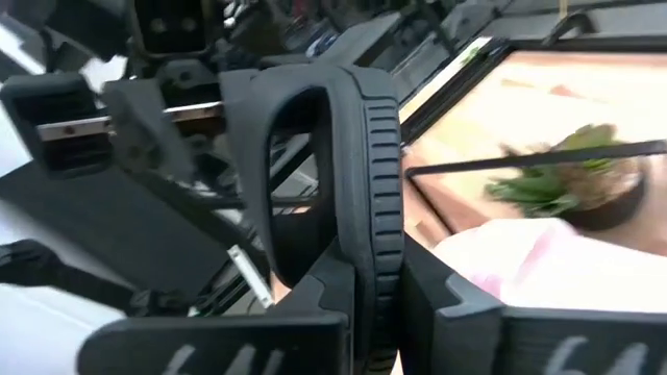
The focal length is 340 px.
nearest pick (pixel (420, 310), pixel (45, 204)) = pixel (420, 310)
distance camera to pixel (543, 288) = 29.3 cm
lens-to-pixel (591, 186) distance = 31.9 cm
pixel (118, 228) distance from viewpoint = 279.1 cm
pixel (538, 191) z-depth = 33.9 cm
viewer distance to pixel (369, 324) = 8.5 cm
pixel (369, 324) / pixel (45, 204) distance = 342.1 cm
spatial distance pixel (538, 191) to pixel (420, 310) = 32.5 cm
